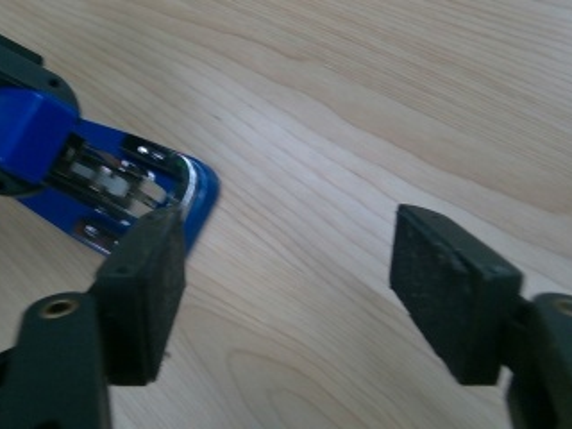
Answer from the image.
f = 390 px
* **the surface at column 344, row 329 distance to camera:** 5.9 inches.
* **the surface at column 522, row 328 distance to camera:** 2.8 inches.
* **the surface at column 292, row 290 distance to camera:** 6.2 inches.
